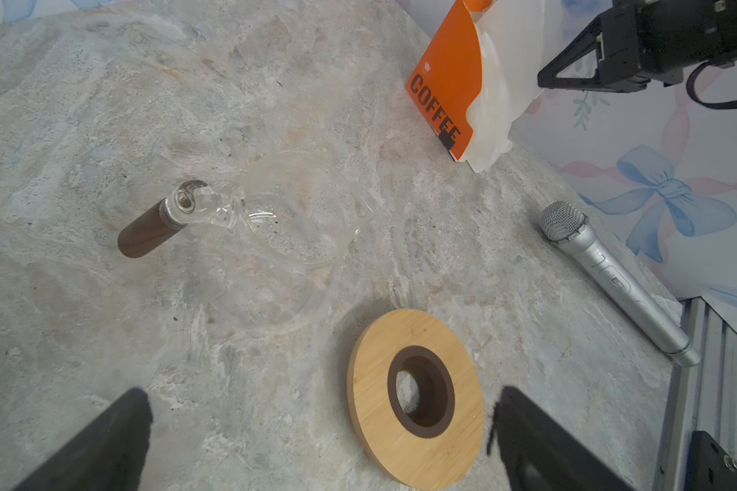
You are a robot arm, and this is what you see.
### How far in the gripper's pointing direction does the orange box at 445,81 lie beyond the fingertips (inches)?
roughly 15.2 inches

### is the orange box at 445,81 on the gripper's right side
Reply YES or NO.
YES

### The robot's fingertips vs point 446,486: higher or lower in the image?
higher

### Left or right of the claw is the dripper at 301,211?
left

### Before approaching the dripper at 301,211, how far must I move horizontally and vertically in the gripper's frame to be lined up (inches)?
left 0.7 inches, down 3.0 inches

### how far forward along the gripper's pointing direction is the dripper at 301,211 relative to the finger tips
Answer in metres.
roughly 0.246 metres

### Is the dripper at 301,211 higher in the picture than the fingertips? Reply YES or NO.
YES

